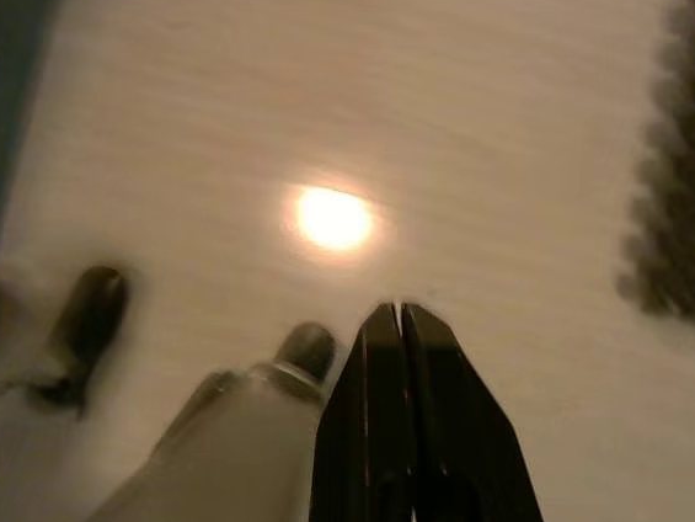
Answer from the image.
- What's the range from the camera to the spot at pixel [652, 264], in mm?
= 654
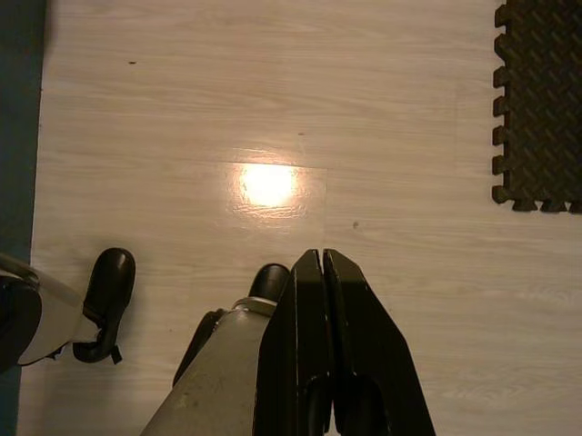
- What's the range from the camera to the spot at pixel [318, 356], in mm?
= 66
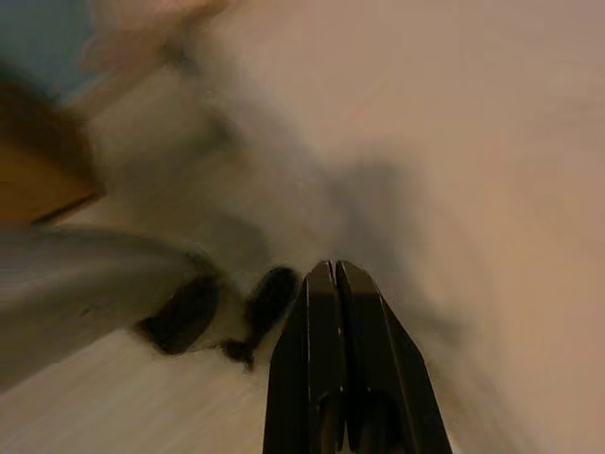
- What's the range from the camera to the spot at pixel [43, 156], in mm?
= 835
